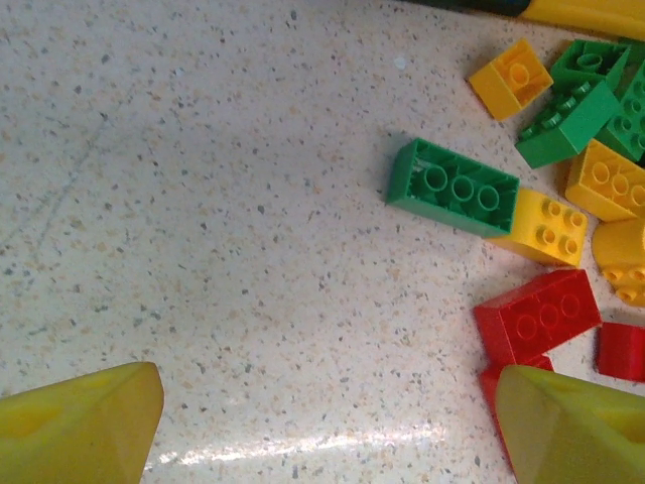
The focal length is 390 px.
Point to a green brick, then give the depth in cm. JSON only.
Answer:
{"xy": [454, 189], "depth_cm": 20.6}

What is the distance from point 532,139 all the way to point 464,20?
8.4 cm

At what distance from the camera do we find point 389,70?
0.218 m

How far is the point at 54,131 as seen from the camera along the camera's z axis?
16.7 centimetres

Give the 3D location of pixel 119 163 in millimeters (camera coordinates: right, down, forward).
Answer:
(-90, -34, 173)

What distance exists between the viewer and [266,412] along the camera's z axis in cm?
18.1

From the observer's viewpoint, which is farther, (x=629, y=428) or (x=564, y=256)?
(x=564, y=256)

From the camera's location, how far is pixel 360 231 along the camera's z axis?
0.666 feet

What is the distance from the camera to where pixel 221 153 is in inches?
7.34

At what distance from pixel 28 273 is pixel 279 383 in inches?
4.58

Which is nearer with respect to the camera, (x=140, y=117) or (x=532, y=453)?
(x=532, y=453)

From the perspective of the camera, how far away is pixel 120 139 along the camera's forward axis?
0.174m

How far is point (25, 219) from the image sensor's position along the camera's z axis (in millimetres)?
161

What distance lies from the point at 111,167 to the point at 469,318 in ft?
0.640

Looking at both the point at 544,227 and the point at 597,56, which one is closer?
the point at 544,227

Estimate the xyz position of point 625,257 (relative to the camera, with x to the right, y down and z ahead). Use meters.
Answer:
(0.178, 0.010, 0.228)

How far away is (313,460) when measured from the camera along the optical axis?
0.606 feet

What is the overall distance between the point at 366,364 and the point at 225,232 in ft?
0.313
